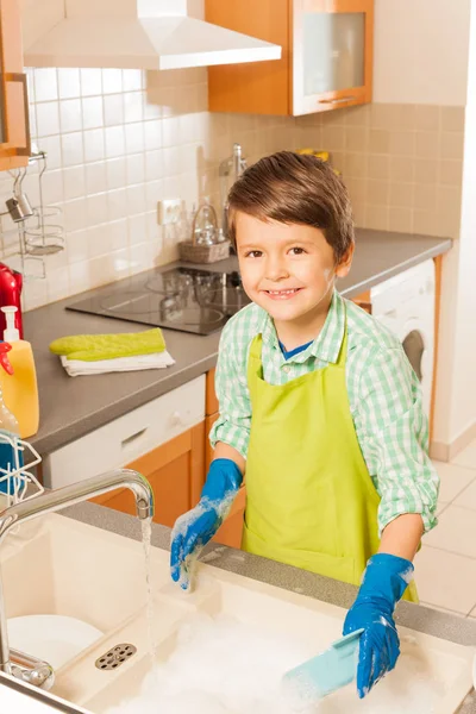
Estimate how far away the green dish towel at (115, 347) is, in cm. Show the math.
Opposite edges: (50, 351), (165, 341)
Real size: about 29.0 cm
Size in pixels = sqrt((165 - 50)^2 + (351 - 341)^2) = 115 px
Focal length: about 970 px
Depth = focal length * real size / size in pixels = 970 * 29.0 / 115 = 244.6 cm
